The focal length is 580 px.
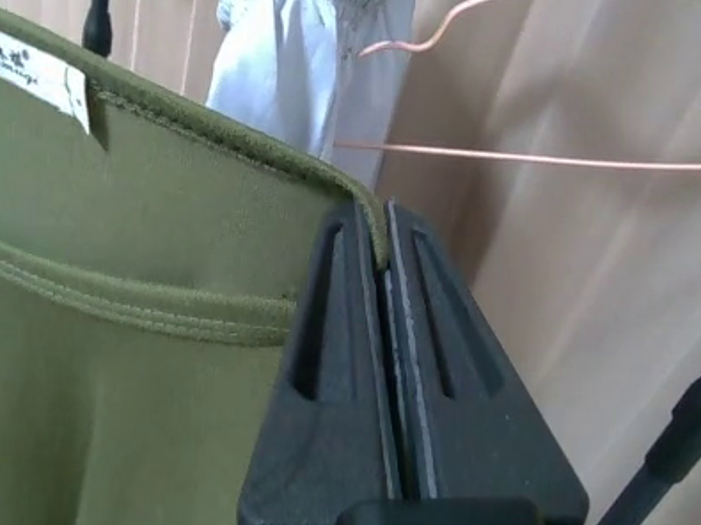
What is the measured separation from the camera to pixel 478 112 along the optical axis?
0.60 metres

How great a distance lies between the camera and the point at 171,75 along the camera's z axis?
855 millimetres

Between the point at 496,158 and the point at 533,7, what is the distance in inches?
5.84

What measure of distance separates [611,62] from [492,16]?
0.12 metres

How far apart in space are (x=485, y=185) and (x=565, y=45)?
159 mm

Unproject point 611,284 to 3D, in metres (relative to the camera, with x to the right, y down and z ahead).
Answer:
(0.267, 0.023, 0.594)

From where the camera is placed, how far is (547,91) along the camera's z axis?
55.4 cm

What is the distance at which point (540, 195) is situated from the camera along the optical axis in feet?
1.96

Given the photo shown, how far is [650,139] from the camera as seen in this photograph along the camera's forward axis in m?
0.52

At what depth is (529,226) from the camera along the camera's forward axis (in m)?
0.62

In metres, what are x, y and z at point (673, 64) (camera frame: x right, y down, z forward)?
(0.276, -0.169, 0.492)

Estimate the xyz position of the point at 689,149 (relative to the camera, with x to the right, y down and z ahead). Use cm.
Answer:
(29.9, -10.0, 51.1)

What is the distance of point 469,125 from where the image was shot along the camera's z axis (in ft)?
2.00

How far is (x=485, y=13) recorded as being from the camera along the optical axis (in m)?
0.55

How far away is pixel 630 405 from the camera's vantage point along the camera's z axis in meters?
0.63

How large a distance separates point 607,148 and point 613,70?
72 mm

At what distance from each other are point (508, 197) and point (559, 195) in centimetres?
5.3

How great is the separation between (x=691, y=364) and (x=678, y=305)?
0.212ft
